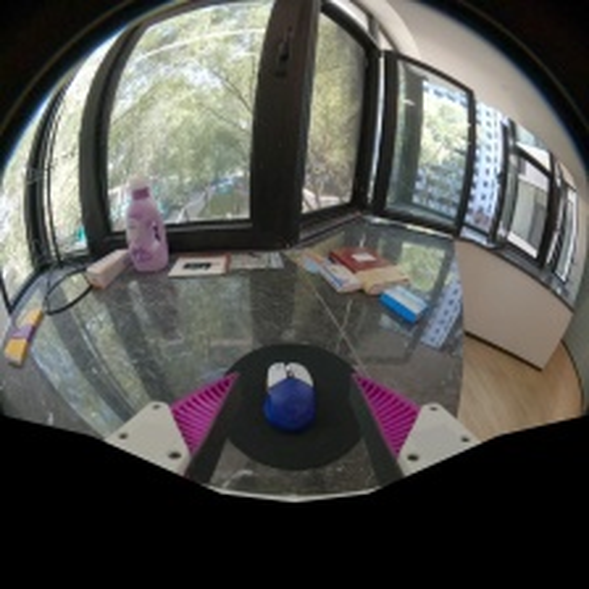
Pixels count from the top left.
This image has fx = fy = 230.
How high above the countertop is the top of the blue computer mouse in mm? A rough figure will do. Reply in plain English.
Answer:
Its top is 40 mm up.
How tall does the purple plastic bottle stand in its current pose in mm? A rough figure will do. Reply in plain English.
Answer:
I'd say 247 mm.
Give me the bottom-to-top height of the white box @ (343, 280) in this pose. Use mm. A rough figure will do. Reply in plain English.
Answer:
It stands 22 mm high.
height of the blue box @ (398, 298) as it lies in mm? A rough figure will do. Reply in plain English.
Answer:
It's 27 mm tall.
